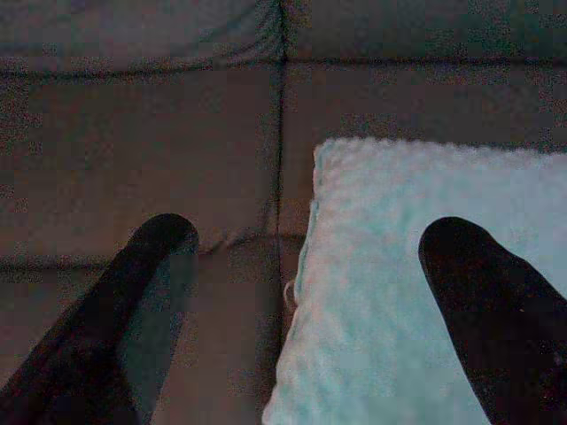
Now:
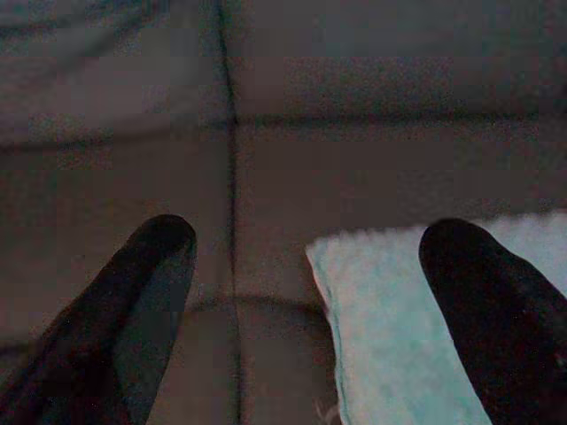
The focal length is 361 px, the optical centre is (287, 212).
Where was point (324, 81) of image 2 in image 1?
[388, 13]
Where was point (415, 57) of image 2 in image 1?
out of view
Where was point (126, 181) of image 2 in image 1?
[172, 112]
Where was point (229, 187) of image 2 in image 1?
[277, 124]
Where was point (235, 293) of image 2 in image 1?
[278, 230]
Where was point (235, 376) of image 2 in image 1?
[276, 311]
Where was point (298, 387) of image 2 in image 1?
hidden
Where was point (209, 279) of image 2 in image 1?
[253, 215]
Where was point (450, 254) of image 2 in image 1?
on the gripper
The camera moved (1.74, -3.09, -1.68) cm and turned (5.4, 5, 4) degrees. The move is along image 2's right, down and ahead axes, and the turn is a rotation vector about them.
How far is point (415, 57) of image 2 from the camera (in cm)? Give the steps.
Same point in image 1: out of view, so can't triangulate
Estimated depth ≈ 44.2 cm
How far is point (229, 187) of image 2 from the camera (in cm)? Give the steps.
Same point in image 1: (277, 124)
Lens distortion: small
Corrected for the turn = (277, 124) rotated by (-5.4, -5, -4) degrees = (241, 161)
Disparity in y = 161 - 187 = -26 px
Pixels from centre = 161 - 212 = -51 px
Depth = (focal length · move down - pixels from centre · move ahead) / disparity = (361 · (-3.09) - (-51) · (-1.68)) / (-26) = (-1115.49 - 85.68) / (-26) = -1201.17 / (-26) = 46.2 cm
